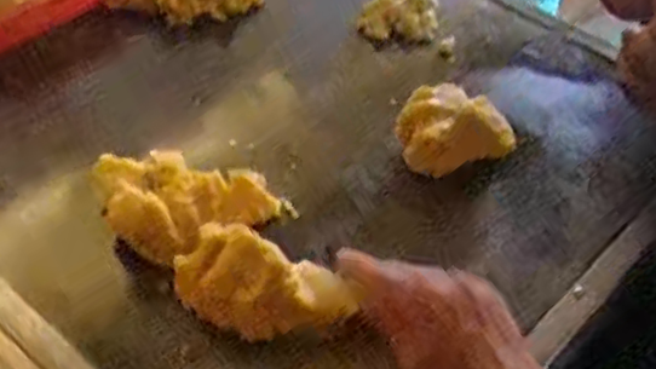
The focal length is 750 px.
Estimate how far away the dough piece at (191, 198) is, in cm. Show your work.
Edges: (101, 208), (294, 208)
Physical size ≈ 14.6 cm
Apparent size = 294 - 101 = 193 px
Distance from the camera = focal length * physical size / apparent size = 750 * 14.6 / 193 = 56.7 cm
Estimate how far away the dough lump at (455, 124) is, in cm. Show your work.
Edges: (394, 131), (514, 131)
Physical size ≈ 10.4 cm
Apparent size = 514 - 394 = 120 px
Distance from the camera = focal length * physical size / apparent size = 750 * 10.4 / 120 = 65.0 cm
